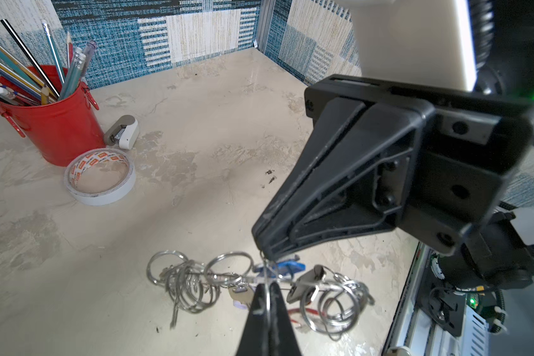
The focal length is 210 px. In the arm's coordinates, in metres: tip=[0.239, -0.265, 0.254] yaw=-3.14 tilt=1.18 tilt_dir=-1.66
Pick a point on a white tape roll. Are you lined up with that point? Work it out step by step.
White tape roll: pixel (106, 154)
Going straight down, the gripper lands at: (264, 293)
Offset right in the picture ~ -0.233 m
Offset up in the picture ~ 0.238 m
Picture right, in the arm's axes = (cos(yaw), sin(yaw)) = (cos(-3.14), sin(-3.14)) = (-1.000, -0.002)
Picture up, in the arm's axes = (-sin(yaw), cos(yaw)) = (0.002, -1.000)
Move = offset right * picture right + offset up * picture up = -0.233 * (-1.000, -0.002) + 0.238 * (0.002, -1.000) = (0.233, -0.238) m
Goal = tip + move = (0.239, -0.265) + (0.233, -0.238) = (0.472, -0.503) m
Length of the move = sqrt(0.233**2 + (-0.238)**2) = 0.333 m
Lined up (within 0.02 m)? 0.333 >= 0.02, so no
